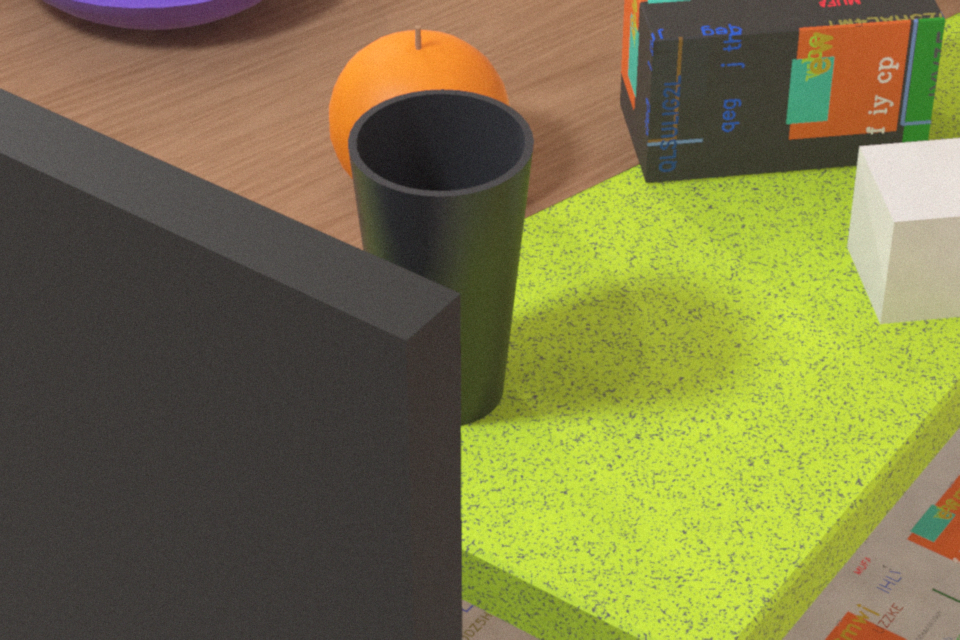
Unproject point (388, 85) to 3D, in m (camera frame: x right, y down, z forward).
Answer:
(-0.037, -0.094, 0.966)

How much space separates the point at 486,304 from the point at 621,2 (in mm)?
312

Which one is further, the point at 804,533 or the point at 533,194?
the point at 533,194

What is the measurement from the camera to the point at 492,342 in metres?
0.88

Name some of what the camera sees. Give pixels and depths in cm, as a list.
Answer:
- box [774, 82]: 99.8 cm

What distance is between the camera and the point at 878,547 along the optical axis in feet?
7.16

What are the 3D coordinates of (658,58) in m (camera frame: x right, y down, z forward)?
(0.073, -0.106, 0.982)

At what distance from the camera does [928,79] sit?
39.69 inches

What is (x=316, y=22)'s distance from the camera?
1.12 m

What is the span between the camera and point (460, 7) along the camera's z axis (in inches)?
44.54

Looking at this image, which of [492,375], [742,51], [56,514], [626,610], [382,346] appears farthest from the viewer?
[742,51]

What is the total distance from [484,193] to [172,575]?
23.9 cm

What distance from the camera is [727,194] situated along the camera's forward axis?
101.8 centimetres

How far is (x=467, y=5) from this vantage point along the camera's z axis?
1133 mm

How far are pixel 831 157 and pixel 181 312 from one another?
51.5cm

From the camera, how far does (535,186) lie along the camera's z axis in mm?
1021

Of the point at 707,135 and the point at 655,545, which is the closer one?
the point at 655,545

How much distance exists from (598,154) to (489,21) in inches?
4.58
